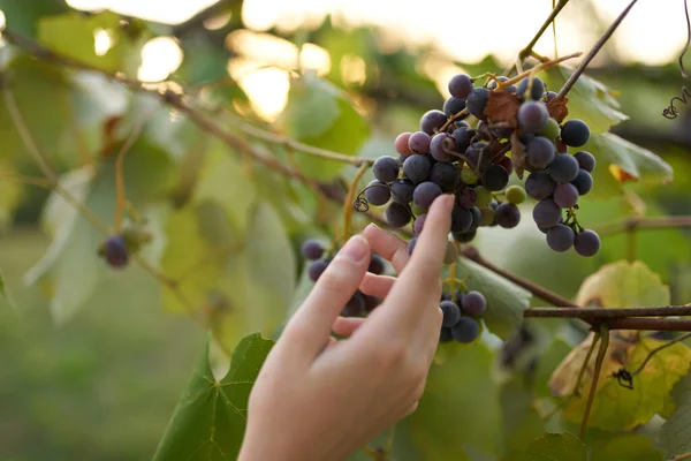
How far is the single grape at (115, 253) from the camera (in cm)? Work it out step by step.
Endpoints: (114, 234), (114, 268)
Real span ≈ 3.2 cm
Span in pixels = 268 − 234 = 34 px
Focal length ≈ 660 px
Depth = focal length × real span / span in pixels = 660 × 3.2 / 34 = 62.1 cm
